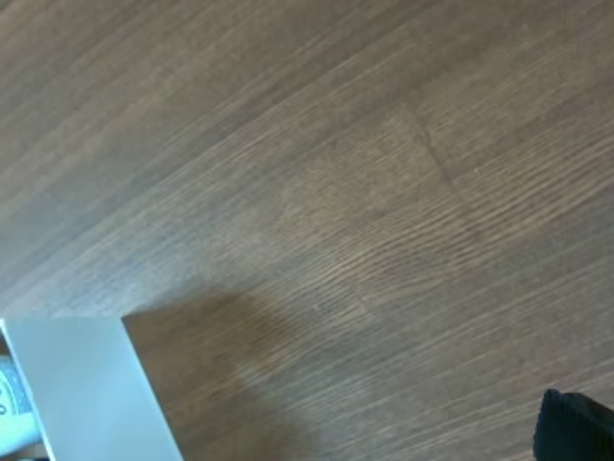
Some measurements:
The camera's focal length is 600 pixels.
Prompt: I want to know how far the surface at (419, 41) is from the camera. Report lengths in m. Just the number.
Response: 0.360

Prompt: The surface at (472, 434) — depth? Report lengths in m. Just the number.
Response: 0.323

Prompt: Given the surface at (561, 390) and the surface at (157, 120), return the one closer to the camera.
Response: surface at (561, 390)

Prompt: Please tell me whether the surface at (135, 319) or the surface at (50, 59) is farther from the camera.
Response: surface at (50, 59)

